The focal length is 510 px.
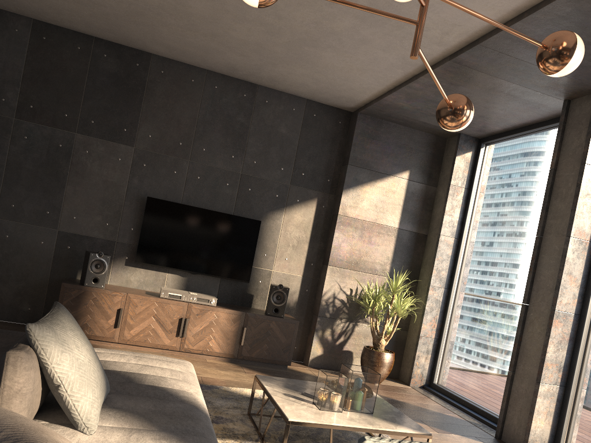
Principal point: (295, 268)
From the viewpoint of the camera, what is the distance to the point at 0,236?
203 inches

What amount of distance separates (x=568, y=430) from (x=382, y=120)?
376 cm

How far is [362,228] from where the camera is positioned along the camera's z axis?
6004 mm

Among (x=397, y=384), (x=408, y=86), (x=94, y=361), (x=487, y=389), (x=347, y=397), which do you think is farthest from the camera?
(x=397, y=384)

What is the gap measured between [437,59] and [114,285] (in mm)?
3833

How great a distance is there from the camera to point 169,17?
4.44m

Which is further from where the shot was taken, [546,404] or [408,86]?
[408,86]

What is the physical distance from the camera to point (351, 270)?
19.7ft

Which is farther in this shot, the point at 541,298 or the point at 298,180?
the point at 298,180

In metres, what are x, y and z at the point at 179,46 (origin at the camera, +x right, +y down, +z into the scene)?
(-1.15, -2.21, 5.07)

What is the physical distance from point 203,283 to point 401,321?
2.44 m

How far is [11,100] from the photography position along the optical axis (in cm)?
509

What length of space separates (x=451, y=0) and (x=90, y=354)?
2.09 metres

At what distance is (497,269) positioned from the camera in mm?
5314

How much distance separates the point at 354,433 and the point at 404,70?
3159 millimetres

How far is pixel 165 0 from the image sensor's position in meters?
4.13

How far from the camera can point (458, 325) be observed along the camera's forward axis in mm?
5767

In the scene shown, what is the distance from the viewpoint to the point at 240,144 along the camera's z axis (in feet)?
18.8

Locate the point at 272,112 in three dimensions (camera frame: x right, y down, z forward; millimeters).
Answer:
(-267, -1780, 5814)

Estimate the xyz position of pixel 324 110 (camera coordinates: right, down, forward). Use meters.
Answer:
(0.34, -1.85, 5.98)

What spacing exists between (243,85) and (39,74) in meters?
2.08

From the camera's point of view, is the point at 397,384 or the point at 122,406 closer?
the point at 122,406

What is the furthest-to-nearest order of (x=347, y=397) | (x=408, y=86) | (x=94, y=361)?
(x=408, y=86) > (x=347, y=397) > (x=94, y=361)
